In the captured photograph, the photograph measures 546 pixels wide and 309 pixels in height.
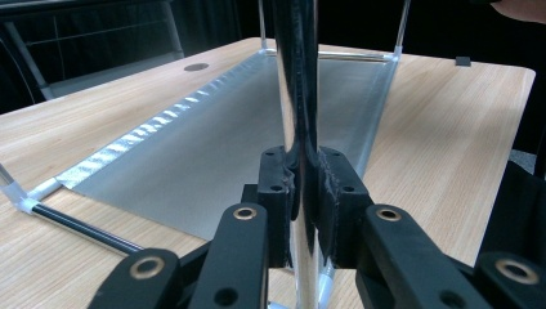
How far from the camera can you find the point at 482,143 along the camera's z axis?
27.2 cm

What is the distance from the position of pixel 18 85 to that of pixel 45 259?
1.632 m

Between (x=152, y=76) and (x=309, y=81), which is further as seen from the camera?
(x=152, y=76)

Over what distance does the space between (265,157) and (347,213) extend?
0.115ft

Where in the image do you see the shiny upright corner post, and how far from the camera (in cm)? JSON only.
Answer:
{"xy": [296, 77], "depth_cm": 7.8}

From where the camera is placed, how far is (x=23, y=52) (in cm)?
123.3

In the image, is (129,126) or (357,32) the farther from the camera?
(357,32)

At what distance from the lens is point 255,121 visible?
34.7 cm

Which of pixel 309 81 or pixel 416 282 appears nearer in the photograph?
pixel 416 282

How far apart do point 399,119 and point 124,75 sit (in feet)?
5.351

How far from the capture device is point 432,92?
0.380 meters

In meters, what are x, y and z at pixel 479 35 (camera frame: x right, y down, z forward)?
(0.606, -0.352, 0.815)

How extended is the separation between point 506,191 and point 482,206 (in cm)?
4.4

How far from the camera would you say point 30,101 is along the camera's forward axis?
4.522ft

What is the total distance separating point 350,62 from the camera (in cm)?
51.6

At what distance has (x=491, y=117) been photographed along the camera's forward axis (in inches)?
12.29

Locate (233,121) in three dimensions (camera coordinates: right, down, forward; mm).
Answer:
(-50, -42, 352)

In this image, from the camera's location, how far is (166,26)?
1721 mm
